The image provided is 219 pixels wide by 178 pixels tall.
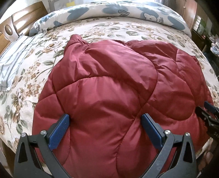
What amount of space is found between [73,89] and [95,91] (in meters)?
0.03

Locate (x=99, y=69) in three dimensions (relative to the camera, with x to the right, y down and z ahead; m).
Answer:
(-0.008, -0.030, 0.125)

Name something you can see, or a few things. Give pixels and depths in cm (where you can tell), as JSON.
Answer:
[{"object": "floral bedspread", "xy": [34, 70], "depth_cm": 29.1}, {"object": "striped pillow", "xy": [12, 60]}, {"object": "wooden headboard", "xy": [20, 19]}, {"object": "dark red quilted puffer jacket", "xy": [109, 84], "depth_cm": 11.1}]

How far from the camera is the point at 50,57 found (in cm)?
32.1

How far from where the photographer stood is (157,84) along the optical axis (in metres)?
0.11

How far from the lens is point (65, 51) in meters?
0.15

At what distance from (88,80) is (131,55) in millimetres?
91

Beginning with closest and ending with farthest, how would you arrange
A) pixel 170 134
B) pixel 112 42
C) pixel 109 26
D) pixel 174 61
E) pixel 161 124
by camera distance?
pixel 170 134 < pixel 161 124 < pixel 174 61 < pixel 112 42 < pixel 109 26

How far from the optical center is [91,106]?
0.319 feet

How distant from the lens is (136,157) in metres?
0.07

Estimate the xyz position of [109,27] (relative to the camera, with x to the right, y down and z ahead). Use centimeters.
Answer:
(2.6, -38.1, 41.5)

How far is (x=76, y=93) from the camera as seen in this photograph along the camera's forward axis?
10.6 cm

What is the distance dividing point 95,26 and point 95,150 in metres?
0.60

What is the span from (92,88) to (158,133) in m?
0.09

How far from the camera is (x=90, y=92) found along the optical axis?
0.10 meters

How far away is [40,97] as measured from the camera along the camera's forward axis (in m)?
0.12

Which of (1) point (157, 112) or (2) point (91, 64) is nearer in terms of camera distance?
(1) point (157, 112)

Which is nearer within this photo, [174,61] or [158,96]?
[158,96]
